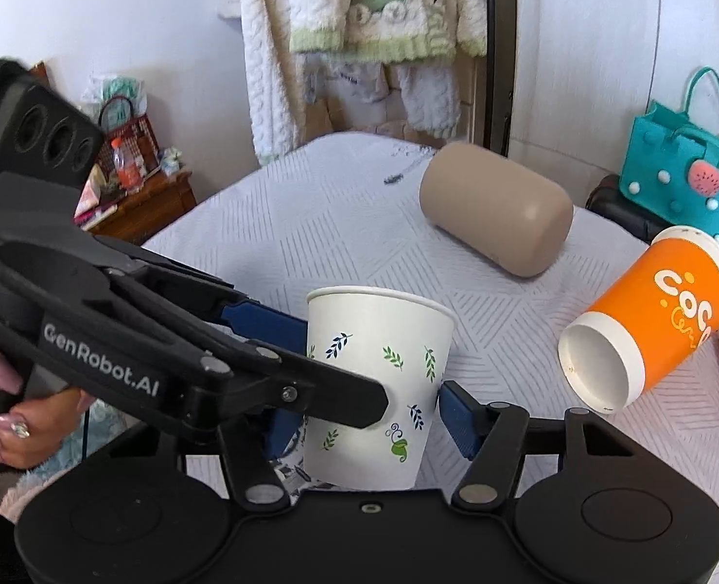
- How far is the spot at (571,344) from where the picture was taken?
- The spot at (571,344) sits about 0.187 meters away.
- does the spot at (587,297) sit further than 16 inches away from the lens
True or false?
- False.
